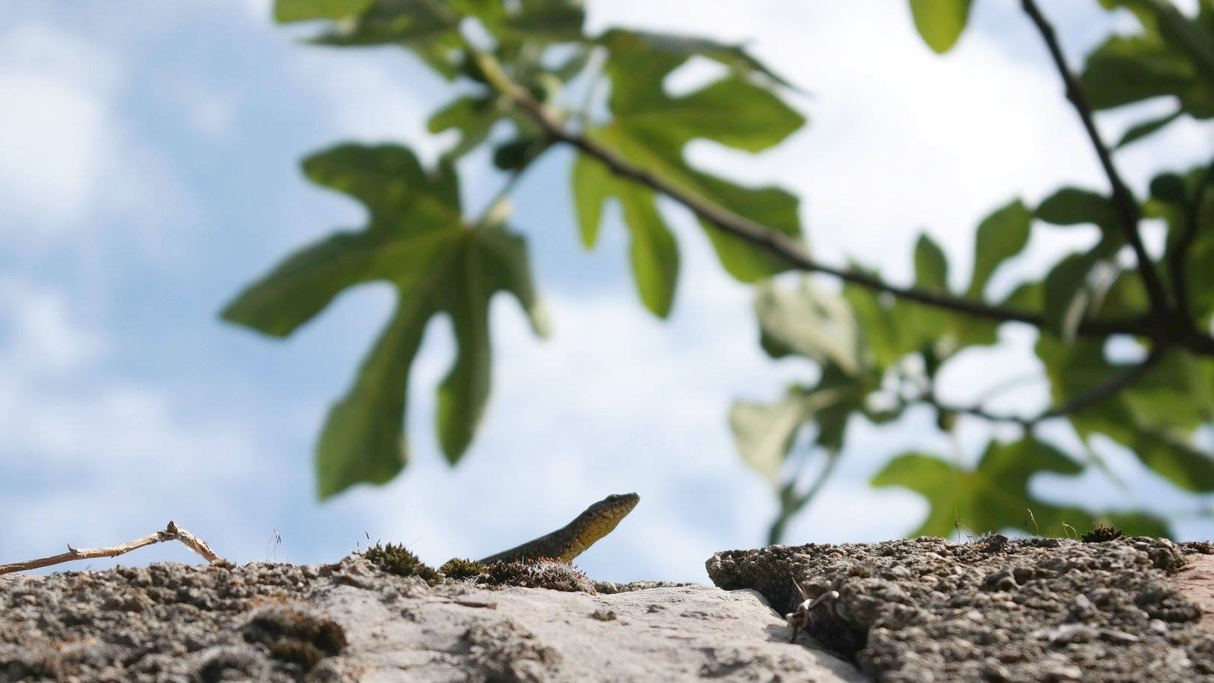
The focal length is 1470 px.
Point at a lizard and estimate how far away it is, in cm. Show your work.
Position in the image: (573, 532)
Edge pixels: (482, 562), (640, 500)
Span in pixels = sqrt((640 - 482)^2 + (562 - 500)^2) = 170 px
Physical span: about 6.4 cm
Depth = focal length * physical span / span in pixels = 1470 * 6.4 / 170 = 55.3 cm
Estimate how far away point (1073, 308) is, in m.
0.176
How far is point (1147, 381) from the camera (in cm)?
18.9
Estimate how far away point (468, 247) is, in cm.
18.3
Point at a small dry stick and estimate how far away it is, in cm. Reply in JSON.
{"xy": [95, 552], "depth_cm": 44.6}
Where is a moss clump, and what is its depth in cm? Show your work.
Position in the image: (538, 575)
Edge pixels: (480, 577), (591, 581)
Span in pixels = sqrt((591 - 480)^2 + (581 - 577)^2) = 111 px
Physical span: about 3.2 cm
Depth = focal length * physical span / span in pixels = 1470 * 3.2 / 111 = 42.4 cm
